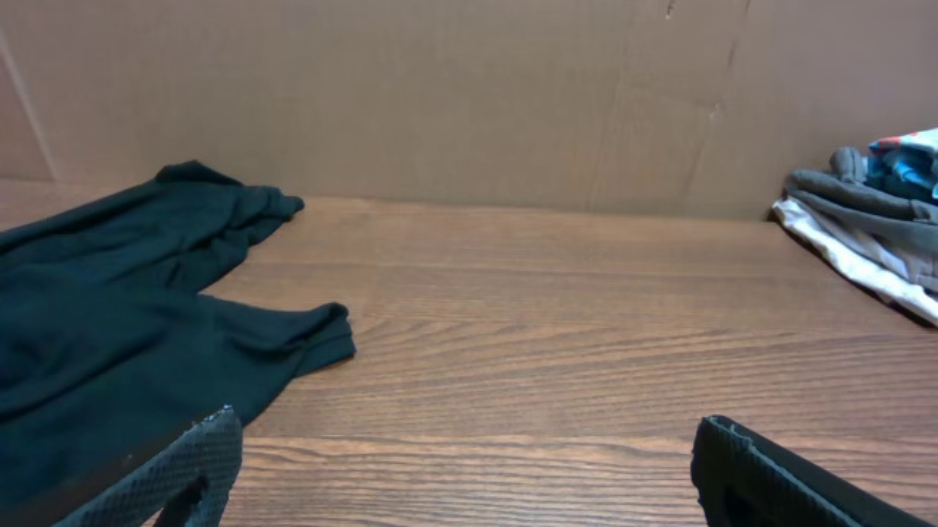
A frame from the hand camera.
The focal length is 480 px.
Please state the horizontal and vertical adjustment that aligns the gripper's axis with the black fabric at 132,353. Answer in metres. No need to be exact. left 0.23, down 0.12
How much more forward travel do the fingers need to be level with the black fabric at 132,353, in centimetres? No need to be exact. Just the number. 19
